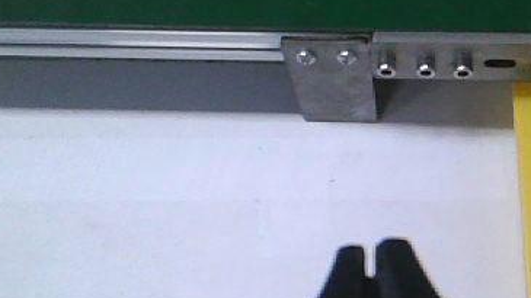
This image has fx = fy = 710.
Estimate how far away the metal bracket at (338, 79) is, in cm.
29.1
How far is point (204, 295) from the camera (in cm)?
29.4
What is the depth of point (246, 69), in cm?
34.1
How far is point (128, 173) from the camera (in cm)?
32.0
